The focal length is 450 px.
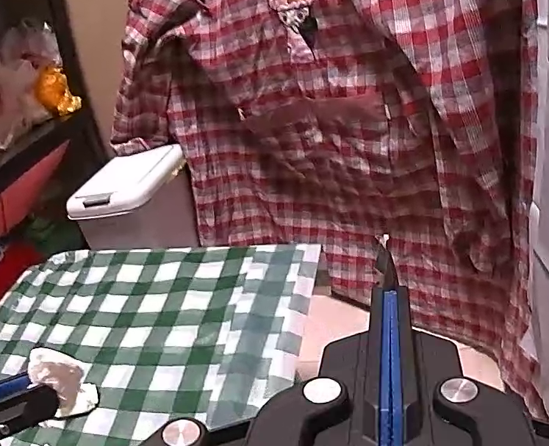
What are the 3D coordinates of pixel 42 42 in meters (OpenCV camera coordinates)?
(-0.538, -0.373, 0.849)

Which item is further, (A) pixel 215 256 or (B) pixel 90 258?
(B) pixel 90 258

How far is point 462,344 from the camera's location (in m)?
0.726

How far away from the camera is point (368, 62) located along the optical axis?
60.1 centimetres

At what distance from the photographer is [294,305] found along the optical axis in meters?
0.472

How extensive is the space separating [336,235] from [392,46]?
427 mm

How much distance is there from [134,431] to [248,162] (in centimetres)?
63.3

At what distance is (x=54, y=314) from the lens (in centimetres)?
55.4

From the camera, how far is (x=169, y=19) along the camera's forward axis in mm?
762

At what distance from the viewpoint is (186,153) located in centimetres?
90.1

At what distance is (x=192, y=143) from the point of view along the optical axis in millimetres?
894

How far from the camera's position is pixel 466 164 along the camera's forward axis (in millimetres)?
449

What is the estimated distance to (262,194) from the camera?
92.8cm

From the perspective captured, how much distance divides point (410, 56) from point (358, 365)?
433 mm

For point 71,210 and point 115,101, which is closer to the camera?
point 71,210

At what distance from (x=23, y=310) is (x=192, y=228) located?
44.1 cm

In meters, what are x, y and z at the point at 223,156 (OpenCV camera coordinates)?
(-0.108, -0.134, 0.917)

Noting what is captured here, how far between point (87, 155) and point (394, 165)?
0.708 meters

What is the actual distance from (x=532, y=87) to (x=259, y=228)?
0.673 metres

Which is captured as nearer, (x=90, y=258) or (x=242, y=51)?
(x=90, y=258)

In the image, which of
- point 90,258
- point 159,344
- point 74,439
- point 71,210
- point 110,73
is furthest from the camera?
point 110,73

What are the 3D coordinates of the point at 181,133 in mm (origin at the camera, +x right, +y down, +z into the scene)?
(-191, -175, 887)

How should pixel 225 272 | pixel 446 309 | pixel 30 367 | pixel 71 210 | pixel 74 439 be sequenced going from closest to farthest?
pixel 30 367 → pixel 74 439 → pixel 225 272 → pixel 446 309 → pixel 71 210
